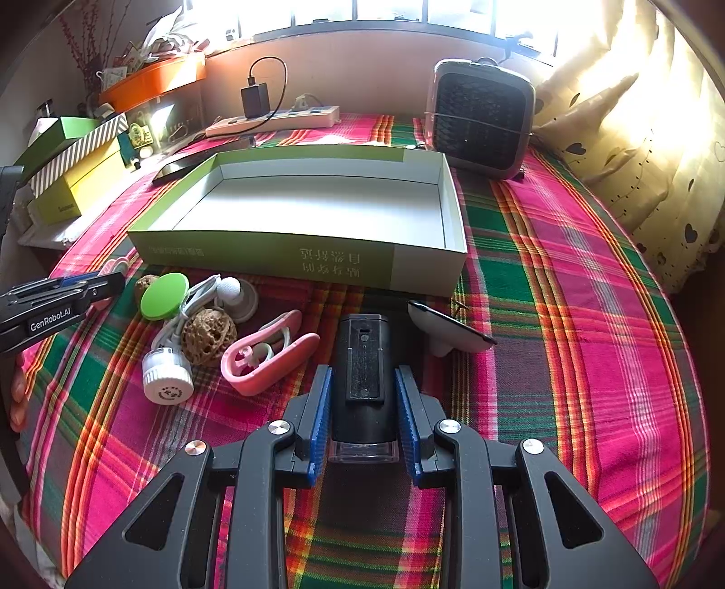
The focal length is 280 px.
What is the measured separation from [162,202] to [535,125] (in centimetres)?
59.1

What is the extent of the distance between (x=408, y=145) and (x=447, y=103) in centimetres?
11.0

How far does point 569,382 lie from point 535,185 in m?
0.267

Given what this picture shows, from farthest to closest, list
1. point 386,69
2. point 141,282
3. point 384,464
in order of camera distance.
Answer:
point 386,69, point 141,282, point 384,464

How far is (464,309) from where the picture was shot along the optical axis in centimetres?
15.5

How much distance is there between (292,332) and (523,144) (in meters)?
0.287

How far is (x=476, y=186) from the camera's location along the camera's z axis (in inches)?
10.04

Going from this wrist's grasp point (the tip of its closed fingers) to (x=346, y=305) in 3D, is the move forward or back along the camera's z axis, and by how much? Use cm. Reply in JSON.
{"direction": "forward", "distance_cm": 2.8}

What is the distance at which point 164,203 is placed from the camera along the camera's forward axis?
19.0 centimetres

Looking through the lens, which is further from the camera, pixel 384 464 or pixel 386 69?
pixel 386 69

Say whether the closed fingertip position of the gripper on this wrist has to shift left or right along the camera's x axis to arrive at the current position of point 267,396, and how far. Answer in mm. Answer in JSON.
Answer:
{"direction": "left", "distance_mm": 45}

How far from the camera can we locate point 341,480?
0.099 metres

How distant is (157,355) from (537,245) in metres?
0.272

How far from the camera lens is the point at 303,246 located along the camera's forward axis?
144 mm

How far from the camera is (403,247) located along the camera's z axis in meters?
0.135

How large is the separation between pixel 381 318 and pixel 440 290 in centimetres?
4.9

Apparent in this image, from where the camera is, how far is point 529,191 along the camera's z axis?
0.869 ft

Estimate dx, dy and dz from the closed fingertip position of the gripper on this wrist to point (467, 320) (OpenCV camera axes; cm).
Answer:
(6.0, -2.7, 2.1)

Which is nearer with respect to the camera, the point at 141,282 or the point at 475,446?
the point at 475,446

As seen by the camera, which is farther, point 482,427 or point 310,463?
point 482,427

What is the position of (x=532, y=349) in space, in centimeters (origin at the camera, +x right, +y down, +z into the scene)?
(9.8, 2.6, 13.7)

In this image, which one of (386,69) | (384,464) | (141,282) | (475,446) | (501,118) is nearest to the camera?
(475,446)

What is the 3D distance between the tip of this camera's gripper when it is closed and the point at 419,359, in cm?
3.0

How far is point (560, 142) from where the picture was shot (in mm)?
364

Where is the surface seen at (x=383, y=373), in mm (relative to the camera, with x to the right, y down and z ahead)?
(9, 27, 105)

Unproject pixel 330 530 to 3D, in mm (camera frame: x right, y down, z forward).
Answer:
(-12, 91, 85)

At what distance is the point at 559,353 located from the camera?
0.134m
